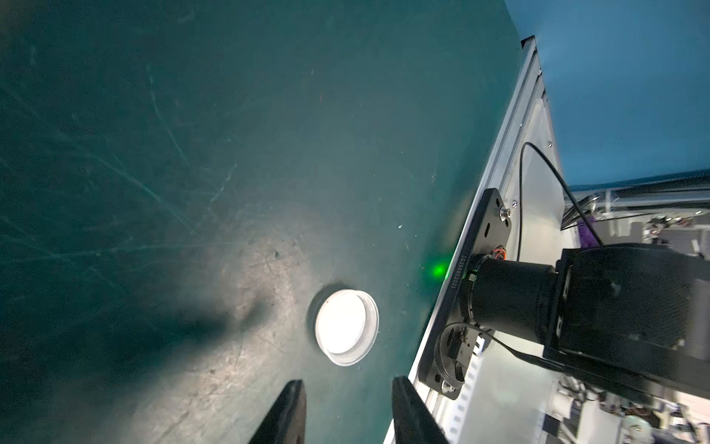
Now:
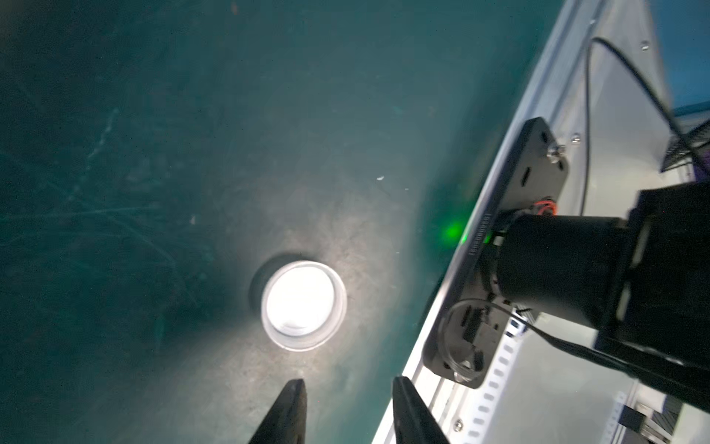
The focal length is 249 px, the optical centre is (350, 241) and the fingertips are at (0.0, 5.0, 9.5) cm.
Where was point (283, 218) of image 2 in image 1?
[335, 254]
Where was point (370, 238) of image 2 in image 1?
[390, 273]
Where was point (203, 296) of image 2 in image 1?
[276, 316]
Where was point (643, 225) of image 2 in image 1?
[567, 272]
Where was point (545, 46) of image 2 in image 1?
[496, 139]
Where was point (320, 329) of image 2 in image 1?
[356, 346]
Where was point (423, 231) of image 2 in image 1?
[424, 268]
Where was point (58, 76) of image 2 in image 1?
[201, 136]
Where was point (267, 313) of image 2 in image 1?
[320, 332]
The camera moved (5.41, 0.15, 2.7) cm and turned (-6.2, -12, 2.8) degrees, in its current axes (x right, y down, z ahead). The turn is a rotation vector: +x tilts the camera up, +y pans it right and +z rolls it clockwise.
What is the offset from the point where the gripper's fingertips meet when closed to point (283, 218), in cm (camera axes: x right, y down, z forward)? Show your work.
Match in image 1: (335, 254)
Lens distortion: small
Corrected for the turn = (335, 254) rotated by (6.2, 12, -2.8) degrees = (387, 226)
Parallax in x = 387 - 283 = 104 px
Pixels from centre = 387 - 350 = 37 px
Depth = (focal length * move right - pixels from centre * move ahead) / parallax = (249 * 5.41 - 37 * 2.7) / 104 = (1347.09 - 99.9) / 104 = 1247.19 / 104 = 12.0 cm
Right of the camera = (x - centre x) * depth / focal length = (283 - 350) * 12.0 / 249 = -3.2 cm
Down from the camera = (y - centre y) * depth / focal length = (218 - 241) * 12.0 / 249 = -1.1 cm
Offset = (right, down, depth) - fingertips = (-3.2, -1.1, 12.0) - (0.0, 5.0, 9.5) = (-3.2, -6.1, 2.5) cm
Would closing now pinch that exact spot? no
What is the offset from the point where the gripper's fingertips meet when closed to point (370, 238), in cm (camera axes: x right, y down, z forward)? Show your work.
Match in image 1: (390, 273)
Lens distortion: small
Corrected for the turn = (390, 273) rotated by (6.2, 12, -2.8) degrees = (447, 243)
Parallax in x = 447 - 370 = 77 px
Pixels from centre = 447 - 350 = 97 px
Depth = (focal length * move right - pixels from centre * move ahead) / parallax = (249 * 5.41 - 97 * 2.7) / 77 = (1347.09 - 261.9) / 77 = 1085.19 / 77 = 14.1 cm
Right of the camera = (x - centre x) * depth / focal length = (370 - 350) * 14.1 / 249 = 1.1 cm
Down from the camera = (y - centre y) * depth / focal length = (238 - 241) * 14.1 / 249 = -0.2 cm
Offset = (right, down, depth) - fingertips = (1.1, -0.2, 14.1) - (0.0, 5.0, 9.5) = (1.1, -5.2, 4.6) cm
Would closing now pinch that exact spot? no
